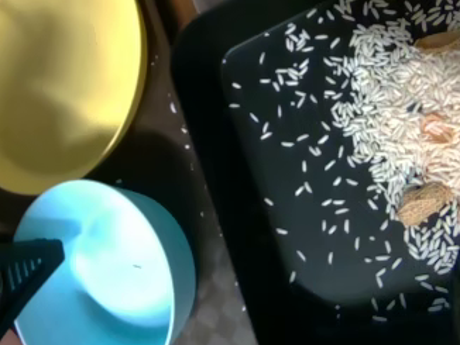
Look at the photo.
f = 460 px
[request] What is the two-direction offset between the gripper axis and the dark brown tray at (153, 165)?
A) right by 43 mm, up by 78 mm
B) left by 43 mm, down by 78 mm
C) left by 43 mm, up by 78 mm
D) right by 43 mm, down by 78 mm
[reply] B) left by 43 mm, down by 78 mm
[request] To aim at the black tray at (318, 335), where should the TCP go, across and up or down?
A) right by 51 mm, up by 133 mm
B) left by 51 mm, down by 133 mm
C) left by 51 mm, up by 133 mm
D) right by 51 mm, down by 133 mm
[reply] D) right by 51 mm, down by 133 mm
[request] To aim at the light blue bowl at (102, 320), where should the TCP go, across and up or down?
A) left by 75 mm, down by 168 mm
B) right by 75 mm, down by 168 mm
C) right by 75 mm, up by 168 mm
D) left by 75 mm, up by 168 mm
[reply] A) left by 75 mm, down by 168 mm
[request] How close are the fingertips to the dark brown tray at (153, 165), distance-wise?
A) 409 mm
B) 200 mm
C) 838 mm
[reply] B) 200 mm
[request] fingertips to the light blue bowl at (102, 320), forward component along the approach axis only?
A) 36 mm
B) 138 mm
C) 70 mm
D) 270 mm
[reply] B) 138 mm
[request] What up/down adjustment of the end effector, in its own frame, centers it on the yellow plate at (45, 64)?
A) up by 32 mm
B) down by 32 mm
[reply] B) down by 32 mm
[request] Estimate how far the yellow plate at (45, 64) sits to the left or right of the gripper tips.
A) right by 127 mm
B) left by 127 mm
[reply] B) left by 127 mm
